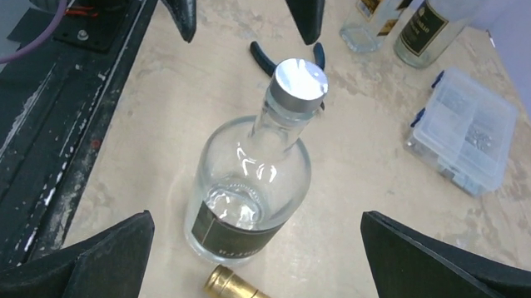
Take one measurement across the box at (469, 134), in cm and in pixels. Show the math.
True size ≈ 13.5 cm
Edge pixels: (426, 106), (506, 159)
Size in pixels = √((506 - 426)² + (159 - 106)²) = 96 px
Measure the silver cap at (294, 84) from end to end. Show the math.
True size ≈ 3.2 cm
Edge pixels: (273, 75), (324, 96)
Size in pixels = √((324 - 273)² + (96 - 75)²) = 55 px
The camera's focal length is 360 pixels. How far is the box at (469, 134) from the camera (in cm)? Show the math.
Distance from the camera = focal length × true size / size in pixels = 360 × 13.5 / 96 = 50.6 cm
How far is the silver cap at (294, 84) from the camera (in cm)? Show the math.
Distance from the camera = focal length × true size / size in pixels = 360 × 3.2 / 55 = 20.9 cm
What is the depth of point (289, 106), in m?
0.21
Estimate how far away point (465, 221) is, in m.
0.49
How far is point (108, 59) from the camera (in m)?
0.48
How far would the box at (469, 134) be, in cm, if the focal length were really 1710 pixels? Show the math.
Distance from the camera = focal length × true size / size in pixels = 1710 × 13.5 / 96 = 240.5 cm
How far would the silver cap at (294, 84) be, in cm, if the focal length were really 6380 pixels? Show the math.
Distance from the camera = focal length × true size / size in pixels = 6380 × 3.2 / 55 = 371.2 cm
